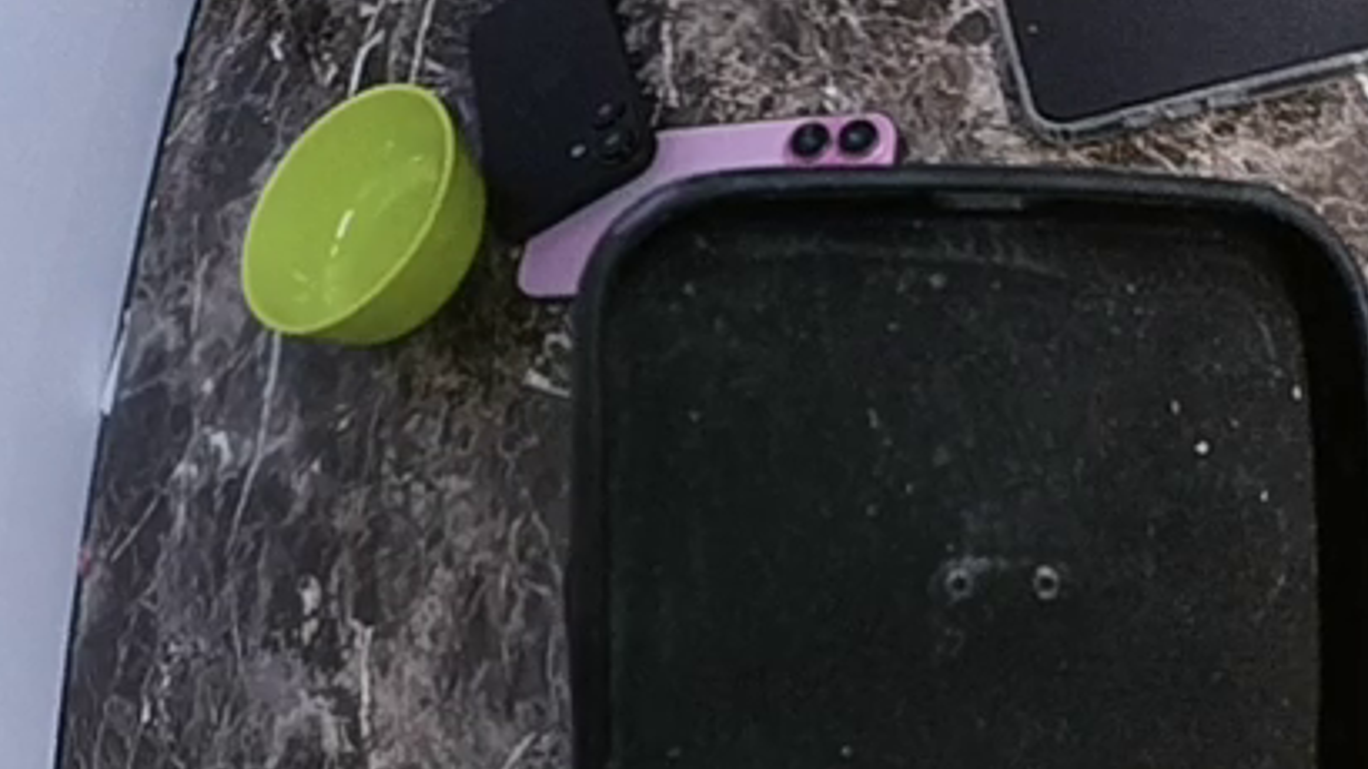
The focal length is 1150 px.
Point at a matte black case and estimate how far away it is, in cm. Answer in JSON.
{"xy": [981, 513], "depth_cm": 9.2}
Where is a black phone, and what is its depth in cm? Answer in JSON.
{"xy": [1249, 1], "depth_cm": 30.4}
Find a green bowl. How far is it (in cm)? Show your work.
Pixel: (366, 225)
Opposite edges: (314, 335), (433, 95)
Size in pixels = sqrt((433 - 314)^2 + (335 - 95)^2) = 268 px
Actual size: about 10.9 cm
Distance from the camera = focal length * actual size / size in pixels = 1150 * 10.9 / 268 = 46.8 cm
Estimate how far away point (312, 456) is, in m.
0.48
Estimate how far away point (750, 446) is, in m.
0.09
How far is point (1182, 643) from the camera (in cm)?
8.9
